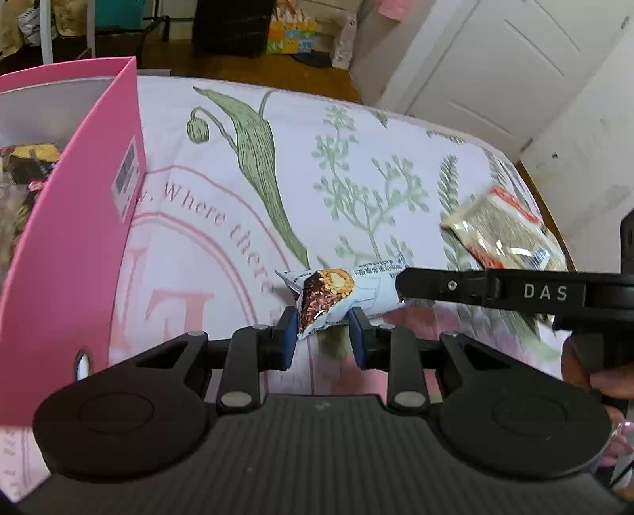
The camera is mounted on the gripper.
What depth does the camera see the pink box @ (x=75, y=254) at?
A) 5.2cm
B) 10.8cm

B

Please tell me the depth of pixel (x=230, y=110) as seen from the camera.
A) 108.5cm
B) 14.7cm
C) 28.6cm
D) 55.7cm

C

Compare pixel (x=363, y=16) with pixel (x=149, y=292): which one is closer to the camera?
A) pixel (x=149, y=292)
B) pixel (x=363, y=16)

A

Work out how far pixel (x=459, y=208) is from the camera's viewpoint.
A) 57.8cm
B) 31.7cm
C) 105.6cm

B

